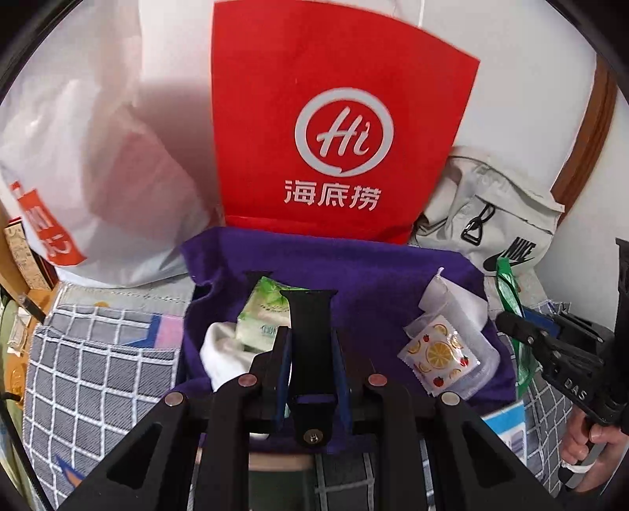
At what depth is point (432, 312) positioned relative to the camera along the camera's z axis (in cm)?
23.8

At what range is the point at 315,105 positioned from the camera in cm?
15.6

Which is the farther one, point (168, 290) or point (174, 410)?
point (168, 290)

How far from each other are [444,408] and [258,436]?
0.443 feet

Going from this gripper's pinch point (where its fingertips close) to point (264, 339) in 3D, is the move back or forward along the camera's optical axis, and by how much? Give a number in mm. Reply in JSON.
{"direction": "forward", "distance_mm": 44}

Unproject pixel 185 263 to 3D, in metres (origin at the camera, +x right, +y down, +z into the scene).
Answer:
(-0.133, -0.010, 0.233)

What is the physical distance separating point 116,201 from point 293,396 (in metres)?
0.182

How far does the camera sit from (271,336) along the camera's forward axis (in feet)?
0.574

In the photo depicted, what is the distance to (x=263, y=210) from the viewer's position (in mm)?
243

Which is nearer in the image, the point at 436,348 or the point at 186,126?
the point at 436,348

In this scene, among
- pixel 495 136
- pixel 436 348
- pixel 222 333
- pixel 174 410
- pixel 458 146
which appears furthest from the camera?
pixel 495 136

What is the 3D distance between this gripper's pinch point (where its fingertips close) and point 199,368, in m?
0.108

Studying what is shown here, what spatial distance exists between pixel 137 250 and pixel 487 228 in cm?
41.3

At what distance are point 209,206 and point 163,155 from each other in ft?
0.308

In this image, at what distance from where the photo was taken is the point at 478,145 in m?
0.292

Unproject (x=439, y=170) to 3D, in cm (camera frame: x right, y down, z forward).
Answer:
(13.4, -10.6, 20.9)

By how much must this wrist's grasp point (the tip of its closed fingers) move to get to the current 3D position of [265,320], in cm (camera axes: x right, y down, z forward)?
(-3.4, 0.2, 5.1)

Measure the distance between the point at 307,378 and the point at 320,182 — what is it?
173mm

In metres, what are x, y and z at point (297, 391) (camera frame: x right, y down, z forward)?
(-0.006, 0.058, 0.108)

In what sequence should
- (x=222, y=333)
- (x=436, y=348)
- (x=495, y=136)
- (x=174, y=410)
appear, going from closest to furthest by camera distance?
1. (x=174, y=410)
2. (x=222, y=333)
3. (x=436, y=348)
4. (x=495, y=136)

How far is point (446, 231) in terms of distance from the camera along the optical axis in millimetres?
290

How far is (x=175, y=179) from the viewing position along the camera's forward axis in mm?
194

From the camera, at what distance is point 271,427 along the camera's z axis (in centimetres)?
6.7

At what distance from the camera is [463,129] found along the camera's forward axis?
0.272 m

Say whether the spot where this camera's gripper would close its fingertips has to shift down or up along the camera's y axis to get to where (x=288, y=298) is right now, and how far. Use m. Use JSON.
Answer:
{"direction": "up", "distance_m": 0.021}

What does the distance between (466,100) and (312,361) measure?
0.249m

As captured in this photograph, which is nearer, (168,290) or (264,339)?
(264,339)
